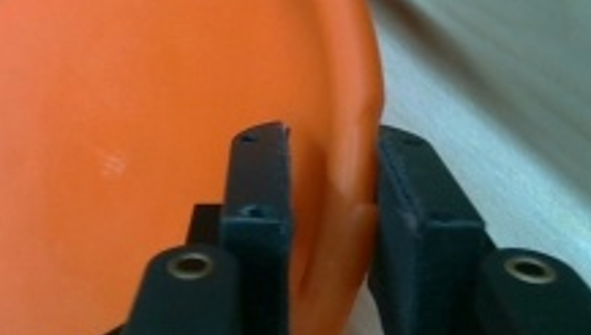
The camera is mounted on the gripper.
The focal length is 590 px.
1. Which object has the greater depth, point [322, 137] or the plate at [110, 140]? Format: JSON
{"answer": "plate at [110, 140]"}
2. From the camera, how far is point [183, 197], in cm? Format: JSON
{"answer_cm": 12.4}
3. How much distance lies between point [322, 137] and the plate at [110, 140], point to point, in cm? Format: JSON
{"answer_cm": 6.3}
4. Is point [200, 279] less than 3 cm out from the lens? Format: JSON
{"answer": false}
